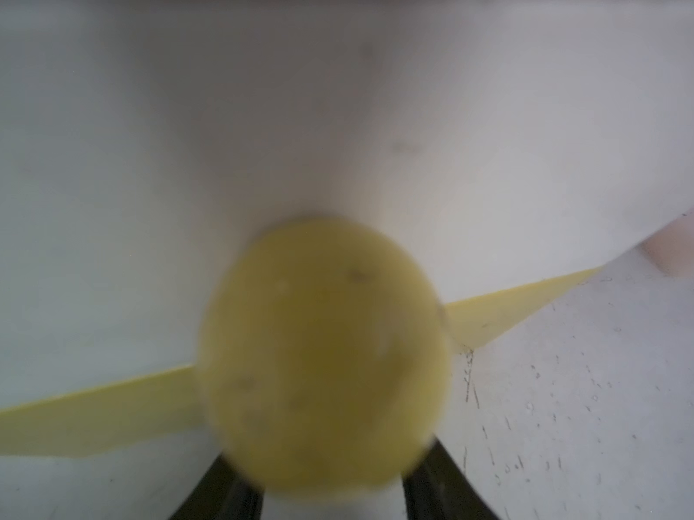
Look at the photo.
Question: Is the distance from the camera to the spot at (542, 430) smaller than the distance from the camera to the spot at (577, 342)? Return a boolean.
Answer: True

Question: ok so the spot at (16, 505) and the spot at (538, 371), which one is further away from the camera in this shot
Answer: The spot at (538, 371).

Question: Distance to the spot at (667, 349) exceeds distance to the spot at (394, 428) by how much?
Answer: About 9.7 cm.

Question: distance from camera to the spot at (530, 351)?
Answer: About 15.6 cm.

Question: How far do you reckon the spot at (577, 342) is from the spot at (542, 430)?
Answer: About 5.2 cm.

